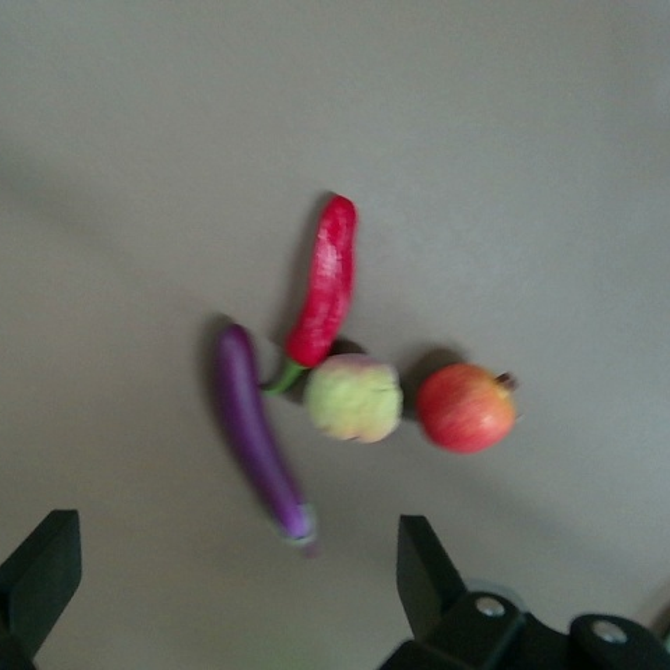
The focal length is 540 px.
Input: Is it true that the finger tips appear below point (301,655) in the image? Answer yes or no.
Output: No
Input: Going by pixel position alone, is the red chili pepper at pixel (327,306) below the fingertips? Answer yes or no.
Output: No
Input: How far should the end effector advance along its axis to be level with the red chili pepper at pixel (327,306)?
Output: ~25.9 centimeters
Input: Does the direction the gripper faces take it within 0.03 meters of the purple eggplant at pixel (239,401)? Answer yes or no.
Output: Yes
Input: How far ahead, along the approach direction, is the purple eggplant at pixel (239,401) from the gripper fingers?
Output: ~26.1 centimeters
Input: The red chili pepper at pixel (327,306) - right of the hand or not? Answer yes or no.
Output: Yes
